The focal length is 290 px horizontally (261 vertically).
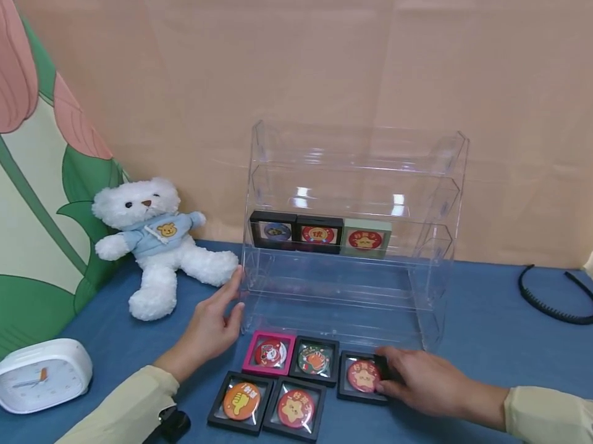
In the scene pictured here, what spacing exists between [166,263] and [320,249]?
0.314m

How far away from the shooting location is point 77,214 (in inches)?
22.22

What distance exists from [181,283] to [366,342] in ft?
1.216

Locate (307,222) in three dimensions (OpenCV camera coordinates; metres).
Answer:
(0.017, 0.001, 0.440)

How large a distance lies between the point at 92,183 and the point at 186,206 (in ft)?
0.601

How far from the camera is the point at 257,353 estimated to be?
18.34 inches

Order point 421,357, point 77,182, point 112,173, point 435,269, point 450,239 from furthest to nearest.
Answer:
point 112,173, point 77,182, point 435,269, point 450,239, point 421,357

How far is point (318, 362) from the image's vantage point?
45.3 cm

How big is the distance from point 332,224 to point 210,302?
211 mm

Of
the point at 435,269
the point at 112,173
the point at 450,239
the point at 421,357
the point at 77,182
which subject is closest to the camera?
the point at 421,357

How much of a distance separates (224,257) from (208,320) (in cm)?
19.3

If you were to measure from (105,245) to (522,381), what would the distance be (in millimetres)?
720

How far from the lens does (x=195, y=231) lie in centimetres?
73.8

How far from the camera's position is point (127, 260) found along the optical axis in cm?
66.8

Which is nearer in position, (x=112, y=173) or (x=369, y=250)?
(x=369, y=250)

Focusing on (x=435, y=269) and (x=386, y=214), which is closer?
(x=435, y=269)

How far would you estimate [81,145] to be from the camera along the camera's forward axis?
1.794 ft

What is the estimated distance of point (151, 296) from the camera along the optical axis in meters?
0.502

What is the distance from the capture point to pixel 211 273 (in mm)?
582

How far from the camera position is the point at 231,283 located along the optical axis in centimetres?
43.8

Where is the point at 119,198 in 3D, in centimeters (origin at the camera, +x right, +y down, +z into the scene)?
(-32.8, -4.9, 56.0)

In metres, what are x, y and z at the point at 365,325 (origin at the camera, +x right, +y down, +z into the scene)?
(0.122, 0.204, 0.515)

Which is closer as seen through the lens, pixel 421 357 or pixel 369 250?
pixel 421 357
